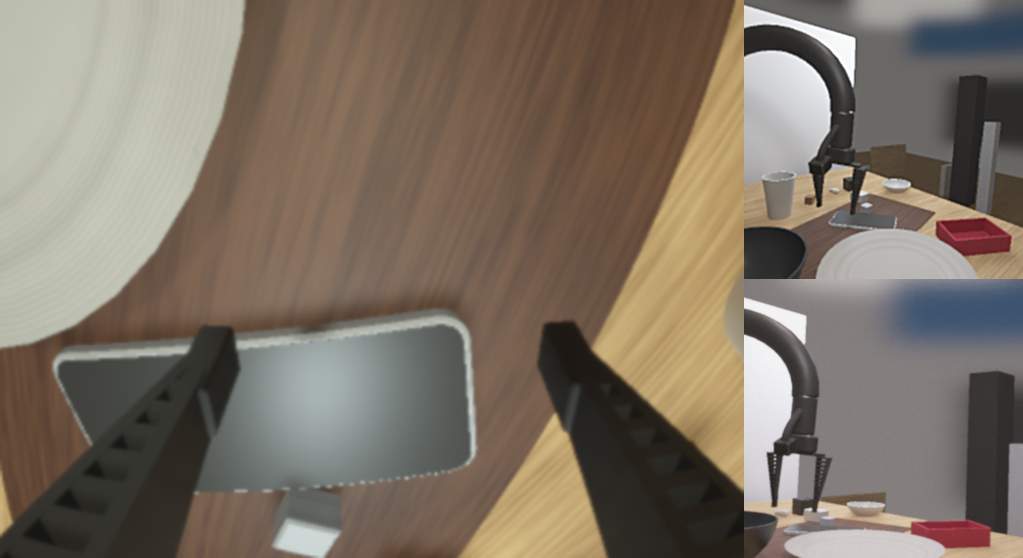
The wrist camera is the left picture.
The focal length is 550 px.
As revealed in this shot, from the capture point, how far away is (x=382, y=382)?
187 mm

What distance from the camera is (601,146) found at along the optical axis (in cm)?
16.0

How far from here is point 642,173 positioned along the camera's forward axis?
0.164m

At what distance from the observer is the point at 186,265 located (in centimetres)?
17.4

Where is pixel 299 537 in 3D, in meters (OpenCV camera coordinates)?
(-0.029, 0.107, 0.207)

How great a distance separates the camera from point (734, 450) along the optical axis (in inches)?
9.29

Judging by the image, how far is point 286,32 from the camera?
14.2cm

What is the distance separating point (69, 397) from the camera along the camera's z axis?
0.190 metres

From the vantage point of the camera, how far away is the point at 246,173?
0.526 feet

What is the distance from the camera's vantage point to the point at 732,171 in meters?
0.165

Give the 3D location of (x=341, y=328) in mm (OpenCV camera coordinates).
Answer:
(-10, 16, 179)
